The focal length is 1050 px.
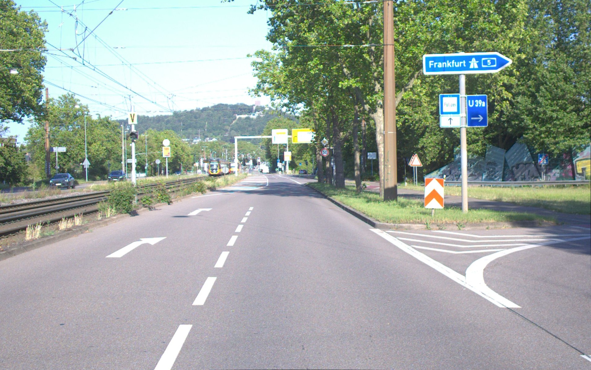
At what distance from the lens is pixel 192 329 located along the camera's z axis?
33.3 feet

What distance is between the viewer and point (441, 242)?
22.4 metres

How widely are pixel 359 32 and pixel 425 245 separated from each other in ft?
83.4

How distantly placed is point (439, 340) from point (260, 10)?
39.6 meters

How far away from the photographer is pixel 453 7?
4225 cm

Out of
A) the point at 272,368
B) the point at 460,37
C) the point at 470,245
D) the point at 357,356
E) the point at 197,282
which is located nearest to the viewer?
the point at 272,368

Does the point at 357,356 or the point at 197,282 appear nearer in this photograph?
the point at 357,356

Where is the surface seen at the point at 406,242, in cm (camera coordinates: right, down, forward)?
(239, 128, 2229)

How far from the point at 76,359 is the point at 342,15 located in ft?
113

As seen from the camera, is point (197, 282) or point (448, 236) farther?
point (448, 236)

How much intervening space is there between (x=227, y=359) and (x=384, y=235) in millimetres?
16251

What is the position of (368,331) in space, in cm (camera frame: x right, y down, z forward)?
(72, 143, 1010)

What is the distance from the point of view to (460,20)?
4139 centimetres

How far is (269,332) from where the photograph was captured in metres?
9.98

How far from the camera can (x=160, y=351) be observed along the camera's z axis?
8946 mm

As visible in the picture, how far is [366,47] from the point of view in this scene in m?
48.5

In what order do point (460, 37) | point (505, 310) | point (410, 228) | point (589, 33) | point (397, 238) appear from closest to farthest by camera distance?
point (505, 310) → point (397, 238) → point (410, 228) → point (460, 37) → point (589, 33)

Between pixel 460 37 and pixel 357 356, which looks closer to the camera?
pixel 357 356

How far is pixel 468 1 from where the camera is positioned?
1778 inches

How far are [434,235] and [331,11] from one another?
19330 mm

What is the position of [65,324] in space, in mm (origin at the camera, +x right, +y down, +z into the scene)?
(-2259, 1406, 10428)

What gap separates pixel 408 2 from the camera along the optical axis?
4785 cm

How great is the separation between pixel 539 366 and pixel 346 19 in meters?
38.3
